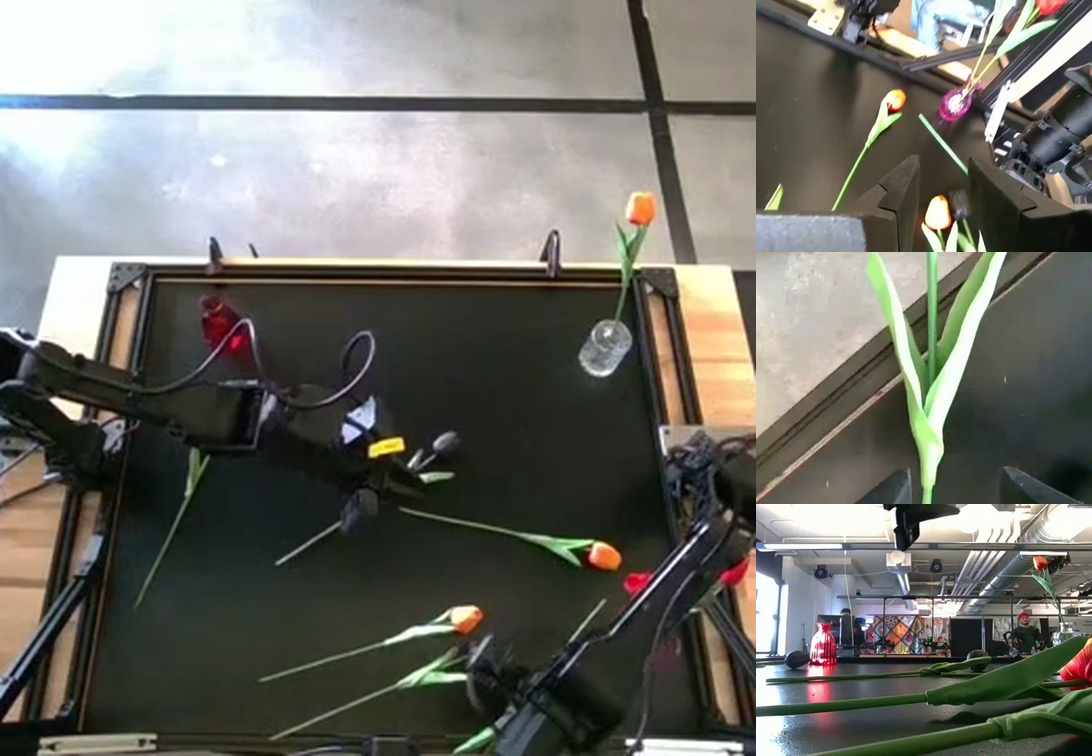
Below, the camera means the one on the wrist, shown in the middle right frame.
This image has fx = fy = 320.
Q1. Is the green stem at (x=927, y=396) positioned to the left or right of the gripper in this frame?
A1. Should be left.

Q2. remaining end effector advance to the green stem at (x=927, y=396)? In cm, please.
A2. 3.3 centimeters from the fingertips.

